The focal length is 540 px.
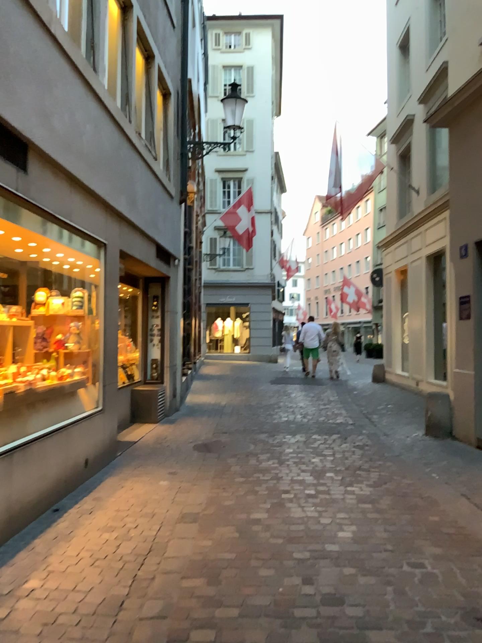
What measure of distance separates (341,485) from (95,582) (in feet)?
7.88

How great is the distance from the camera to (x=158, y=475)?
4.93 meters

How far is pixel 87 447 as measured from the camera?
496cm

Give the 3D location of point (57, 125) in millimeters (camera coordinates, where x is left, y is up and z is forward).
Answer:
(1344, 1392, 3967)

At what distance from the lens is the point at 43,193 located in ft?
12.4

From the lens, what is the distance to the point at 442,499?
4285 mm

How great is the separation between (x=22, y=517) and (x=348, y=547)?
2.14 metres

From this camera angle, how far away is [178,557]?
3170 millimetres

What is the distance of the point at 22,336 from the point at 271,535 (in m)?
2.53

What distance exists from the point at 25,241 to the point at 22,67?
4.61 ft

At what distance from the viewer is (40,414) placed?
4.03 metres

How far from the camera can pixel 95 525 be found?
3.64 m

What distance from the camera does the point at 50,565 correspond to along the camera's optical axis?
3021 mm

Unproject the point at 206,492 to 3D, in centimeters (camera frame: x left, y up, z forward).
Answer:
(28, -146, 442)

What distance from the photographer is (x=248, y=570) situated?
2996 millimetres

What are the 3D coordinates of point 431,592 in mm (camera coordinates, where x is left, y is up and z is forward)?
(-982, -1424, 2754)
